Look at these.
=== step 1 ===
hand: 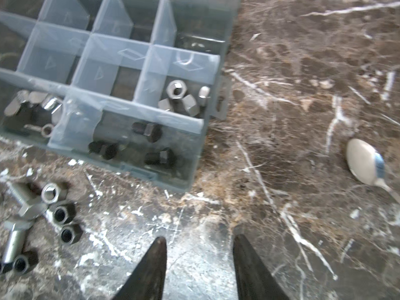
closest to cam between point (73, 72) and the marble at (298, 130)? marble at (298, 130)
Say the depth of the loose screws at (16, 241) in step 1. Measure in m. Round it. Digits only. 0.21
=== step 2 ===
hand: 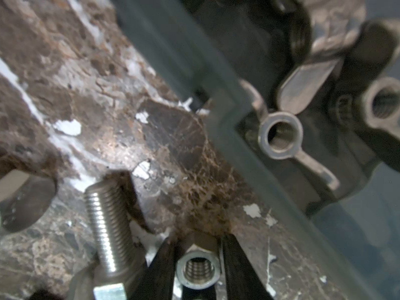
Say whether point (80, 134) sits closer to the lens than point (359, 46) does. no
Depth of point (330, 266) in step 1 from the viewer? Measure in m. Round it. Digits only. 0.18
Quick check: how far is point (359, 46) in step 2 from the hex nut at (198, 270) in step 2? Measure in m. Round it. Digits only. 0.12
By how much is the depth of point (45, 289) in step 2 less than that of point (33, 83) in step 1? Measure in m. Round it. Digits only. 0.10
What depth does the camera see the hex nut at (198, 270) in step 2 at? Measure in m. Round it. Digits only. 0.09
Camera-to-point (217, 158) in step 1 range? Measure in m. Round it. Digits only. 0.21
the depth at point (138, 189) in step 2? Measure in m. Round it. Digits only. 0.09
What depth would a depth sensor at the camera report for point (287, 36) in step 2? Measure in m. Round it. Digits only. 0.07
